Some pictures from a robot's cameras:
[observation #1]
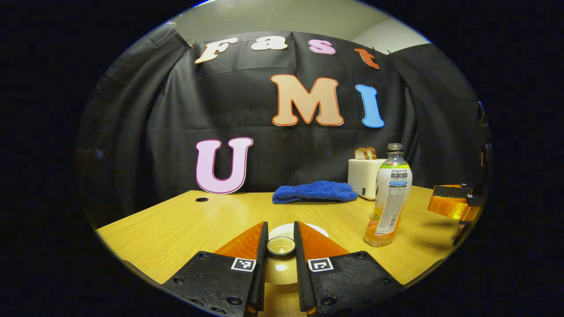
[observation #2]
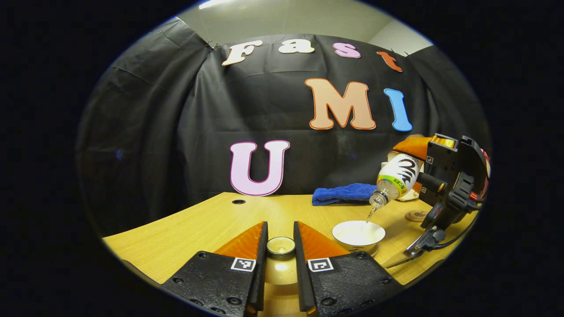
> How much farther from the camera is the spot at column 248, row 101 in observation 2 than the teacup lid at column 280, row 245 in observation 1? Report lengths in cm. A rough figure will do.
59 centimeters
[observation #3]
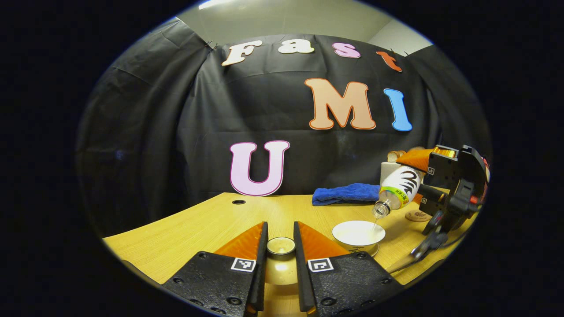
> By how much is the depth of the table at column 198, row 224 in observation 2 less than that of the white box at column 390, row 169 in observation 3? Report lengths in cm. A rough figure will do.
19 centimeters
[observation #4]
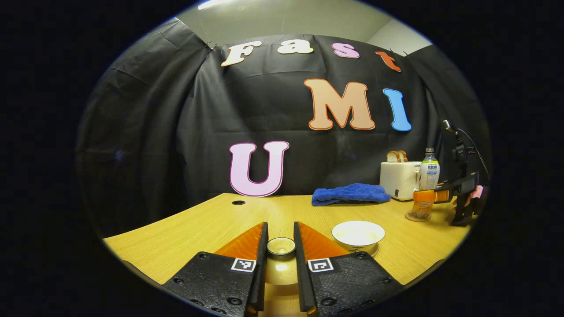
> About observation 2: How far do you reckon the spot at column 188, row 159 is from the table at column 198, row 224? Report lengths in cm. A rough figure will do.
approx. 46 centimeters
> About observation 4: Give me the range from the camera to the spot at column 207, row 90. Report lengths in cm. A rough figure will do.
approx. 66 centimeters
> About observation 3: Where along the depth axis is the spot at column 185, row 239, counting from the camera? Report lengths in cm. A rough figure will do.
approx. 20 centimeters
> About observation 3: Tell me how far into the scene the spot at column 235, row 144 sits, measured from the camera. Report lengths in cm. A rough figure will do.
approx. 69 centimeters
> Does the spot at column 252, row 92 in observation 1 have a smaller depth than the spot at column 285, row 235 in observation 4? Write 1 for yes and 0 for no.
0
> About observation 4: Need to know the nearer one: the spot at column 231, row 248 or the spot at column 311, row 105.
the spot at column 231, row 248
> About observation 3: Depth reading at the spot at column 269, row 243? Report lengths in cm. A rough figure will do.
approx. 9 centimeters
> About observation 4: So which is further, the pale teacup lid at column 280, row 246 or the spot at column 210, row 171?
the spot at column 210, row 171
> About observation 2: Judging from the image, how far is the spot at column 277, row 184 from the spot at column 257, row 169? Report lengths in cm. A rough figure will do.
approx. 13 centimeters
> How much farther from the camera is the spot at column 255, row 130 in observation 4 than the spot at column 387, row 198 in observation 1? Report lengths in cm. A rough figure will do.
54 centimeters
